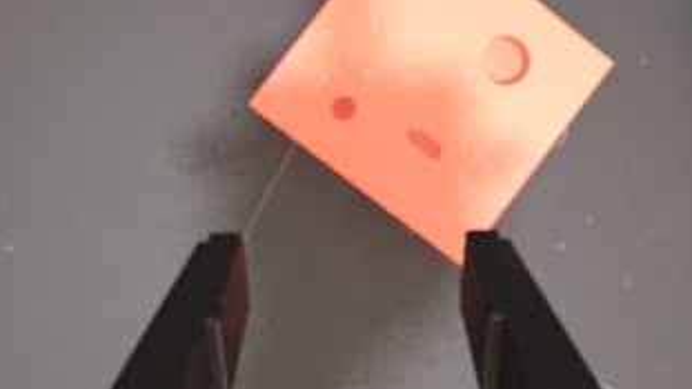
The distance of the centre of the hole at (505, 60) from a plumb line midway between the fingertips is 3 inches.
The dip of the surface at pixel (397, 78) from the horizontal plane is 0°.
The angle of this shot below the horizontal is 84°.
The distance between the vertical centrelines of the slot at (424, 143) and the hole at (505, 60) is 2 inches.
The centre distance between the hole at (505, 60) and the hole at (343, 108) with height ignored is 3 inches.
